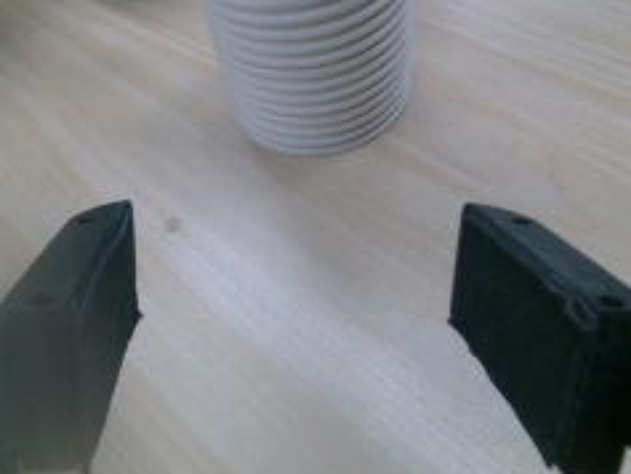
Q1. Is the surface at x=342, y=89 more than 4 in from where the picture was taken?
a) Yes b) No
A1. a) Yes

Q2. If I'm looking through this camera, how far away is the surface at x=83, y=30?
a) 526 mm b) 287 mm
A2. b) 287 mm

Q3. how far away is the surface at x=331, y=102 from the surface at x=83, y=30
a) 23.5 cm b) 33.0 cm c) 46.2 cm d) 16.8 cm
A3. d) 16.8 cm

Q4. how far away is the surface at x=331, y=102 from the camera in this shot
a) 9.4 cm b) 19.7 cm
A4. b) 19.7 cm

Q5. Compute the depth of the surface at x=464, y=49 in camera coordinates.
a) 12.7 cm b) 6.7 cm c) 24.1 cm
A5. c) 24.1 cm

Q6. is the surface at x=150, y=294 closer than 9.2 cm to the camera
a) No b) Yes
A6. a) No

